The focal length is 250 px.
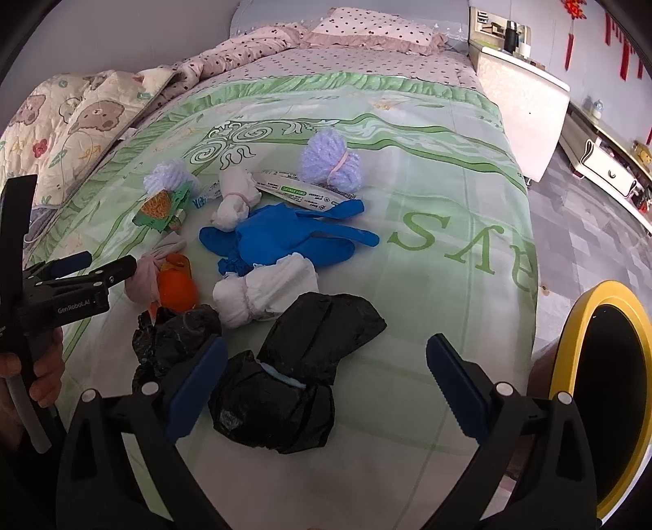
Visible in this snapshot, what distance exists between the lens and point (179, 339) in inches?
4.99

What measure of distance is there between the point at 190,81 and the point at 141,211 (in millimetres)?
1050

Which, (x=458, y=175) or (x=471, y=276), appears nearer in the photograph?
(x=471, y=276)

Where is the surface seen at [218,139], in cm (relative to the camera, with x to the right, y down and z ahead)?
(-20.3, -23.4, 39.4)

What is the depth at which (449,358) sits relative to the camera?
0.280 feet

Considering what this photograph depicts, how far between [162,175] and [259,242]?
0.619 ft

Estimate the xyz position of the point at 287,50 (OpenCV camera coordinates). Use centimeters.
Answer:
(-24.0, -127.7, 107.4)

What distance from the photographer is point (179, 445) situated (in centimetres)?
12.7

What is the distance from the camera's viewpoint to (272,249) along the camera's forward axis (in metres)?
0.188

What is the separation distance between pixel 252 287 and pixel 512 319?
8.00 inches

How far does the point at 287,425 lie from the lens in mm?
111

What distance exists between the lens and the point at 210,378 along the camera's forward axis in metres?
0.085

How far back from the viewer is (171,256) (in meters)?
0.202

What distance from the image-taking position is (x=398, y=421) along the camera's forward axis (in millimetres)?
132

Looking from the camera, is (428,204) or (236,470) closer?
(236,470)

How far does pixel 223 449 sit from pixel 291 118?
0.484 m

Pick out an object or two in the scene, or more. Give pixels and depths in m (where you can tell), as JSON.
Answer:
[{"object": "black bag", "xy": [294, 367], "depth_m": 0.130}, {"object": "yellow-rimmed bin", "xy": [582, 321]}]
